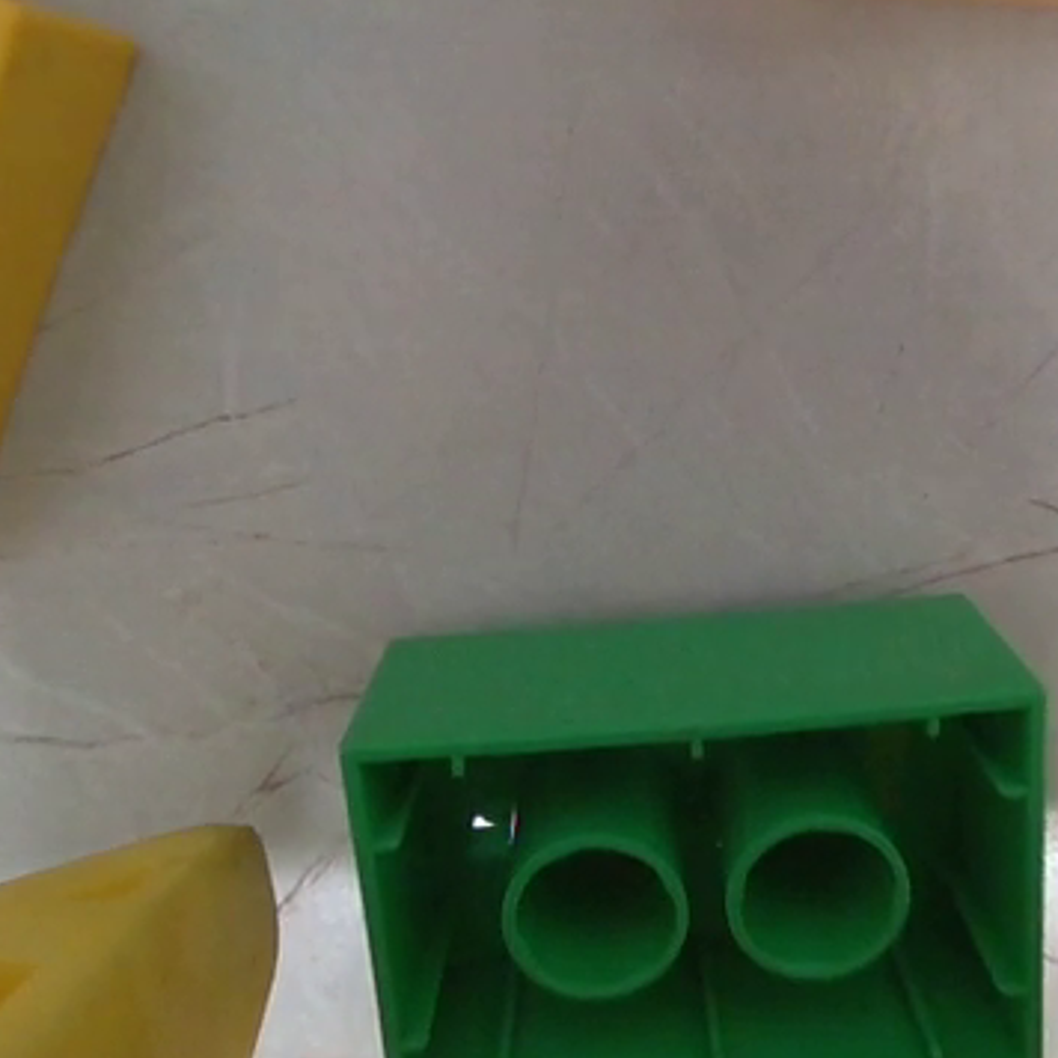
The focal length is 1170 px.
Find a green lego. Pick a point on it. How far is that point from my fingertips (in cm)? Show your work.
Where the fingertips would meet: pixel (673, 891), depth ≈ 9.3 cm
Green lego: pixel (545, 786), depth ≈ 8.7 cm
Ahead = object depth - fingertip depth = 8.7 - 9.3 = -0.6 cm
Right of the fingertips ≈ -1.0 cm
Down from the fingertips ≈ -1.0 cm
Straight-line distance = √(ahead² + right² + down²) = √((-0.6)² + (-1.0)² + (-1.0)²) = 1.5 cm
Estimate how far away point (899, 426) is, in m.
0.098
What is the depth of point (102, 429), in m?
0.095
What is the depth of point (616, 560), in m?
0.099
